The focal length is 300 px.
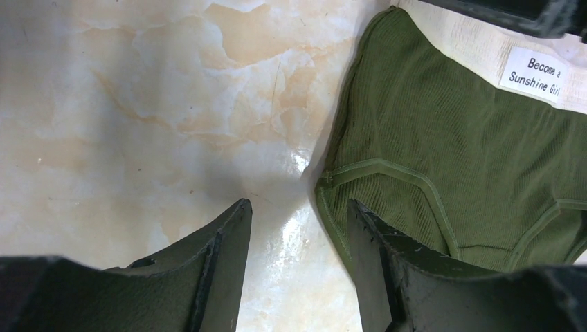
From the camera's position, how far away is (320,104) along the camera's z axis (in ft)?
0.544

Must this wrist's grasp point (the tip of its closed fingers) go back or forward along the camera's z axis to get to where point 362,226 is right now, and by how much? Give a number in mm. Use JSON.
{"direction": "back", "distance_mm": 39}

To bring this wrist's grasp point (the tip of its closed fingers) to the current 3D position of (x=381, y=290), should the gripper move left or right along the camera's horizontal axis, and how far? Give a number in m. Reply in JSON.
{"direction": "right", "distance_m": 0.023}

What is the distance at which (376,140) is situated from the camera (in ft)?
0.584

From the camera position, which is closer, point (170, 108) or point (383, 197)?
point (170, 108)

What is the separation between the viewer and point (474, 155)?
0.712 ft

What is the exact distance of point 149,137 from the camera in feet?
0.445

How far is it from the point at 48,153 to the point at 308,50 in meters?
0.128

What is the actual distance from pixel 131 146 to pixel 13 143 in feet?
0.136

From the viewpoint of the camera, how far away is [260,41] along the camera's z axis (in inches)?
5.86

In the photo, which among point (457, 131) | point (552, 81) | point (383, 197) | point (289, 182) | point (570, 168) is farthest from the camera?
point (570, 168)

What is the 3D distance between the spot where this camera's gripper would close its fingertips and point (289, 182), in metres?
0.019

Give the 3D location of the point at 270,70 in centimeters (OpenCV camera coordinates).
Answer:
(-1.4, -4.9, 15.3)

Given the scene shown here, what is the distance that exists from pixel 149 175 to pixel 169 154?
0.013 meters

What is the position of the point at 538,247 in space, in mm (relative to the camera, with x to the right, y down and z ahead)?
(213, 73, 263)

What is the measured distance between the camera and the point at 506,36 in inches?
8.45

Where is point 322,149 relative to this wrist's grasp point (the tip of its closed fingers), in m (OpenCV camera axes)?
(0.014, -0.029, 0.021)

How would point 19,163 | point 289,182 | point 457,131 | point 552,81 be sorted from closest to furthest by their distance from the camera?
point 19,163 < point 289,182 < point 457,131 < point 552,81

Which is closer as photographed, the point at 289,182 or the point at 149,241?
the point at 149,241

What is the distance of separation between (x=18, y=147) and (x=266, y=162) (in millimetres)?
104

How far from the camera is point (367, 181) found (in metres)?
0.179

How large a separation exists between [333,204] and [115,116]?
0.388 feet

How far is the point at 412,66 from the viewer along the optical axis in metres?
0.184

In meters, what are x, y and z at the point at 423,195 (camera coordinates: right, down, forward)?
(0.085, 0.020, 0.201)

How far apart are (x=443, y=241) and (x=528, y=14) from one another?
0.520 feet

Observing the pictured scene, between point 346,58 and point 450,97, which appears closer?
point 346,58

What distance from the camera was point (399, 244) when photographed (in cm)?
8.7
